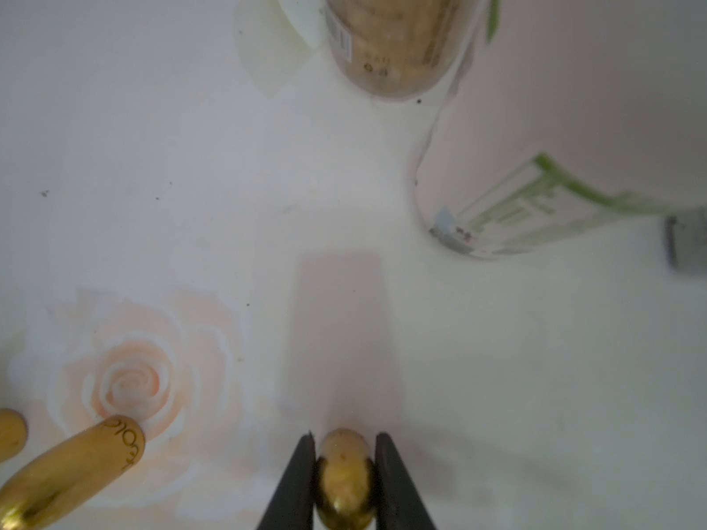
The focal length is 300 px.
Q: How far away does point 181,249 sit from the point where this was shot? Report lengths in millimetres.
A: 113 millimetres
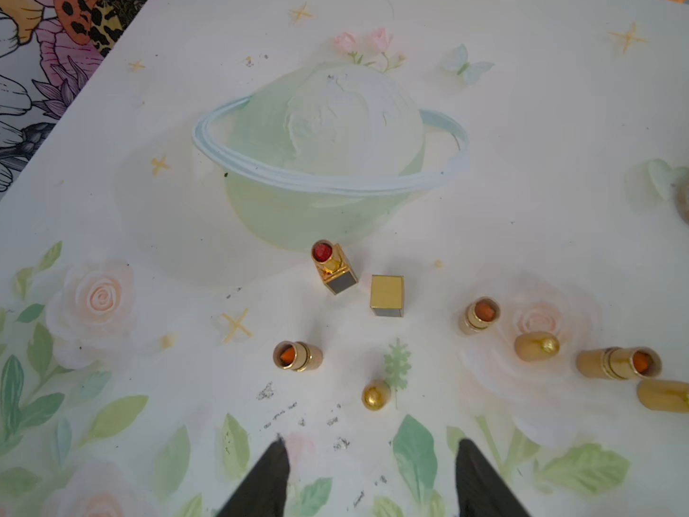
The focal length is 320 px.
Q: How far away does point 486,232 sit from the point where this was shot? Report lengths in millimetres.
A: 260 millimetres
